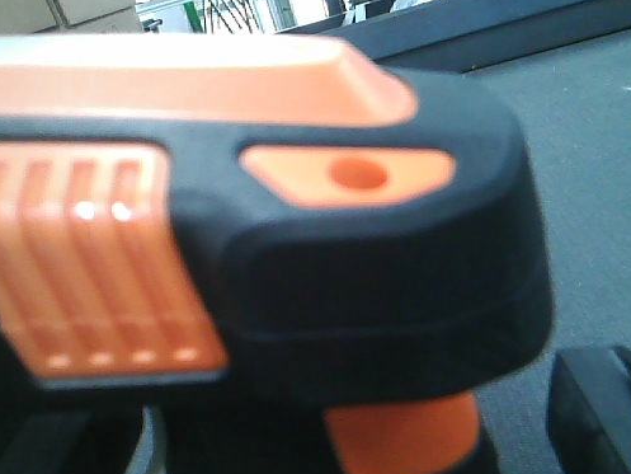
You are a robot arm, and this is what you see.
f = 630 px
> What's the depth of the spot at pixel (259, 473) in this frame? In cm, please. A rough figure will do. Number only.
9
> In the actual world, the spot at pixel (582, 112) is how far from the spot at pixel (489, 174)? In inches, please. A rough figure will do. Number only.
18
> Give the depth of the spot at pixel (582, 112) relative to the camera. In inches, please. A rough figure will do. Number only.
19
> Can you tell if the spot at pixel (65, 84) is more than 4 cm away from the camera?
Yes
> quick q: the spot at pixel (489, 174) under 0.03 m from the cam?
No
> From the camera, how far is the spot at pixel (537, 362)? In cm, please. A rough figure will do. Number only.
26
